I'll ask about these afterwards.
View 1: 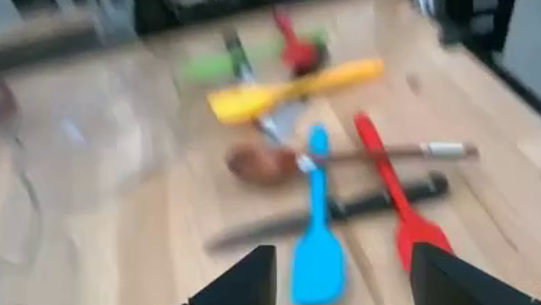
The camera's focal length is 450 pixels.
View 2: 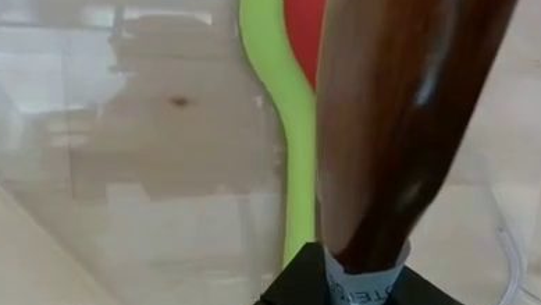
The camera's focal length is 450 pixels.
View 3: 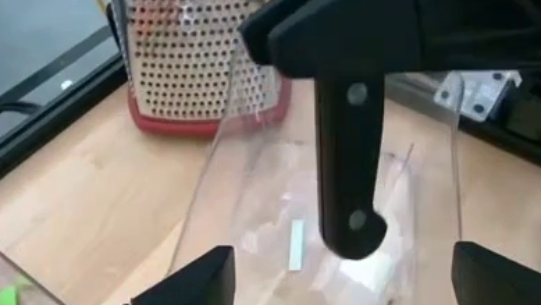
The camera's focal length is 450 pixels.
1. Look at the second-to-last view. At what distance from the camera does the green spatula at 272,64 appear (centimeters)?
15.1cm
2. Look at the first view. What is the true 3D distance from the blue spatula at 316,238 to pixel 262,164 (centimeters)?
9.6cm
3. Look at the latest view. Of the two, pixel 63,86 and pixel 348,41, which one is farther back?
pixel 63,86
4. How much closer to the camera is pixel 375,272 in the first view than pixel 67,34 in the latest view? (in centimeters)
170.6cm
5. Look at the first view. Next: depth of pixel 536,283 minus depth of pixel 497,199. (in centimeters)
-6.0cm
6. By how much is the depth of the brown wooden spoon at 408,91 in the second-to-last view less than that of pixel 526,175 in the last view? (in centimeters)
32.9cm
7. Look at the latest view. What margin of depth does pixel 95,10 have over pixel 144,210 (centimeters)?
176.4cm
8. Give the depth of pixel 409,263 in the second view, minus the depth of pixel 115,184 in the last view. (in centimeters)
-21.4cm
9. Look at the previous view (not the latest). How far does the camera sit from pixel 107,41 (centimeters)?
14.5cm
